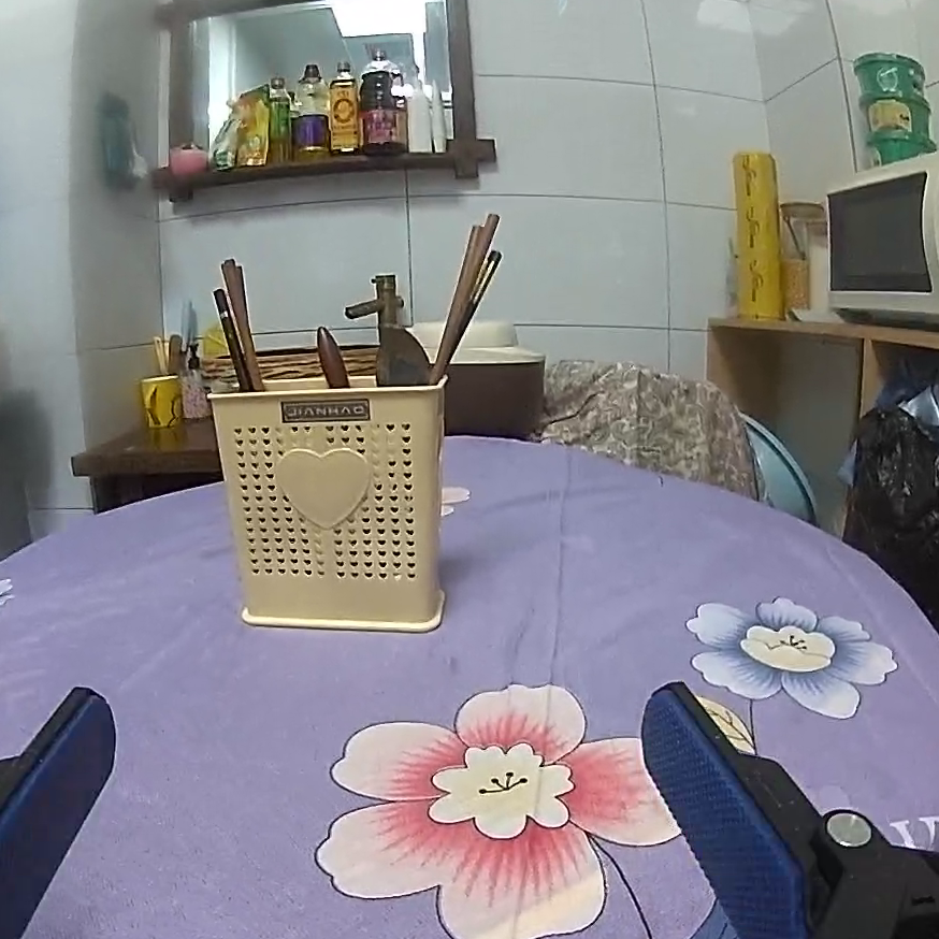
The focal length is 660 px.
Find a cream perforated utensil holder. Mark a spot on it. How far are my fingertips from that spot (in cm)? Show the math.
Where the fingertips would meet: pixel (383, 685), depth ≈ 12.9 cm
Cream perforated utensil holder: pixel (331, 476), depth ≈ 39.1 cm
Ahead = object depth - fingertip depth = 39.1 - 12.9 = 26.2 cm
Right of the fingertips ≈ -2.9 cm
Down from the fingertips ≈ -5.2 cm
Straight-line distance = √(ahead² + right² + down²) = √(26.2² + (-2.9)² + (-5.2)²) = 26.9 cm
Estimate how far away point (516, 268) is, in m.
1.380
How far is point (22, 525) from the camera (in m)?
1.190
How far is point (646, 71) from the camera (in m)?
1.210
